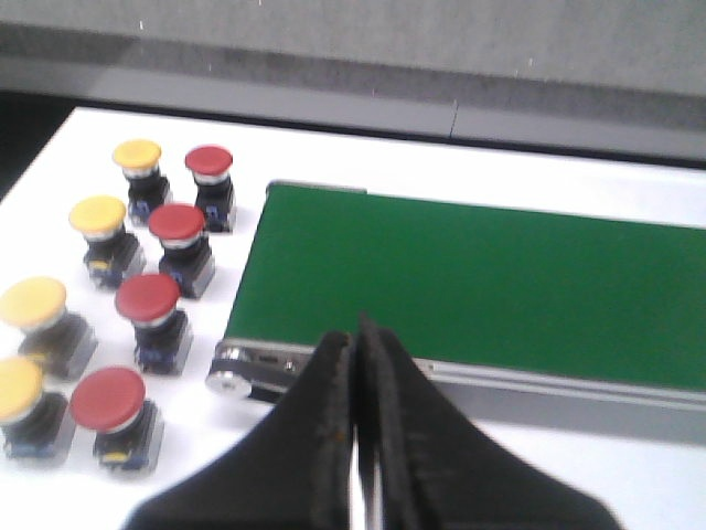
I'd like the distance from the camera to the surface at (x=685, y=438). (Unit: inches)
14.8
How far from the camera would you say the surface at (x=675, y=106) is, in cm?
54.2
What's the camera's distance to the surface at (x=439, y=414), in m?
0.082
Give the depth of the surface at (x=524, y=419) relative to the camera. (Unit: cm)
37.8
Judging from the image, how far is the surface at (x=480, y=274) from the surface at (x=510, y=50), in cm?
29.5
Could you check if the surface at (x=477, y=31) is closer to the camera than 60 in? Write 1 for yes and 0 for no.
1
